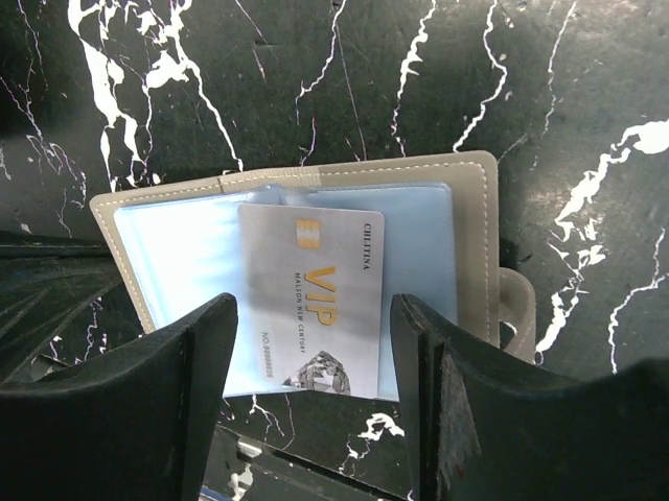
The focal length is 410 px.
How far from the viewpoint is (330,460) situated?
222mm

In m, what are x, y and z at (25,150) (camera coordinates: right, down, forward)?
(-0.146, -0.049, 0.192)

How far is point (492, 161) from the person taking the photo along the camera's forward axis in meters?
0.130

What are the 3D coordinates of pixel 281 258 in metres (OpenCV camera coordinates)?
(-0.020, 0.001, 0.157)

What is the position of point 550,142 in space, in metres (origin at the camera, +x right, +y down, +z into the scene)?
(0.065, -0.034, 0.124)

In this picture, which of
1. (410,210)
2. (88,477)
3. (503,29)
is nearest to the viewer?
(88,477)

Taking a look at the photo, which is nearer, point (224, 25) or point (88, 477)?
point (88, 477)

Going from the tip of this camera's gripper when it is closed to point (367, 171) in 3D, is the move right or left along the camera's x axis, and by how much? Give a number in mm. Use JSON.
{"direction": "right", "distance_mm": 19}

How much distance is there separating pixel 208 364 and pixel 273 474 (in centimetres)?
17.1

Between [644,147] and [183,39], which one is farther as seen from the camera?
[183,39]

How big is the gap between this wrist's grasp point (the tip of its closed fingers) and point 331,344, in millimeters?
28

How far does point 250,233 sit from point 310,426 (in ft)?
0.379

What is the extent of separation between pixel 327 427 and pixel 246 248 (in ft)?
0.357

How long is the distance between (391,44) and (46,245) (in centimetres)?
15.3

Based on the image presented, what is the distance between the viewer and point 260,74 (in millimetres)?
142

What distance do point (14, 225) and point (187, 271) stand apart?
123 millimetres

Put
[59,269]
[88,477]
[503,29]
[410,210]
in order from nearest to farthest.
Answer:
[88,477] → [503,29] → [410,210] → [59,269]

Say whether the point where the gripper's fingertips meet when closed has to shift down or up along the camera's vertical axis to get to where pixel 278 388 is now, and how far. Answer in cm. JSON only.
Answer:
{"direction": "down", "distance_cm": 4.5}

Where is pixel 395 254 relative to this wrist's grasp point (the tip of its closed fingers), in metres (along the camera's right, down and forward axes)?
(0.029, -0.017, -0.005)

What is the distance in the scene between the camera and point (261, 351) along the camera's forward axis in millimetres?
179

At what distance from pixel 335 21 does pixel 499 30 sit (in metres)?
0.049

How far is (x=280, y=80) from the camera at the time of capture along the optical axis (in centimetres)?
14.1

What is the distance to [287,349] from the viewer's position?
0.175 m

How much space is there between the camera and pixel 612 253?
132 mm

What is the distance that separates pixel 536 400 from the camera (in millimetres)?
48

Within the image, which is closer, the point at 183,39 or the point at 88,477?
the point at 88,477

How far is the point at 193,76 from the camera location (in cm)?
15.0
